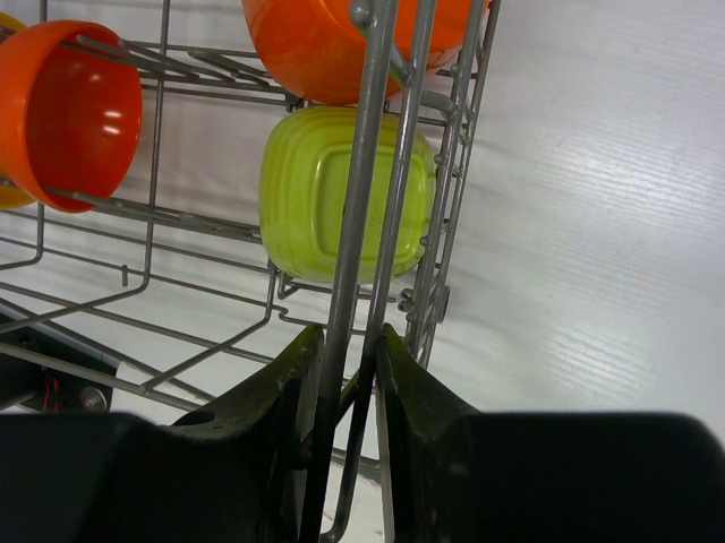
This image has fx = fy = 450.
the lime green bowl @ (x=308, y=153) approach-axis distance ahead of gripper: 9.3 centimetres
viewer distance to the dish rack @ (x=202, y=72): 30.1 centimetres
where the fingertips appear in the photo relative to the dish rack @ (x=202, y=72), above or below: below
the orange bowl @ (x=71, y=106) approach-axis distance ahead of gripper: 18.1 centimetres
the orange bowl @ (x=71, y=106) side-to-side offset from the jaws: 17.9 centimetres to the left
